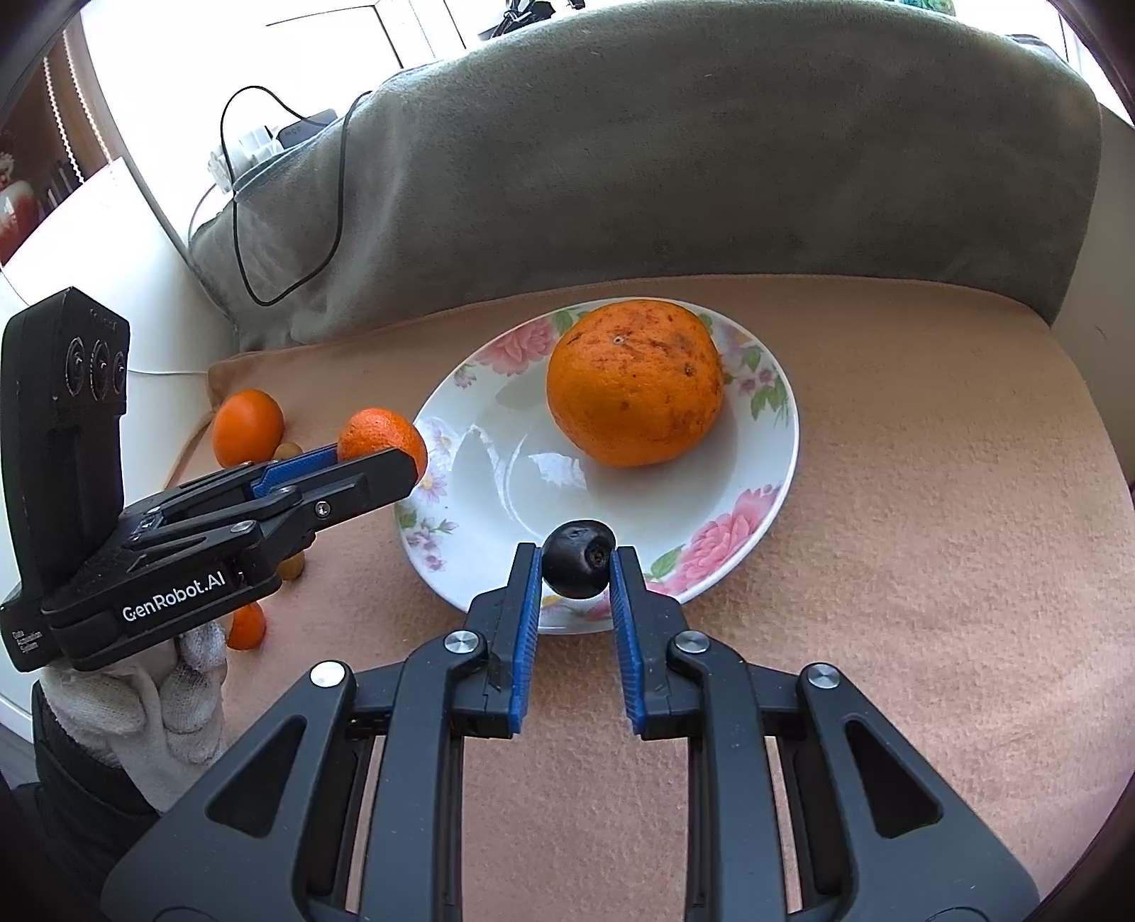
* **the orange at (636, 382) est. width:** 2.8 inches
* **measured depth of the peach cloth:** 4.9 inches
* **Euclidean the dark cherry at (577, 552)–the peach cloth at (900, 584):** 4.9 inches
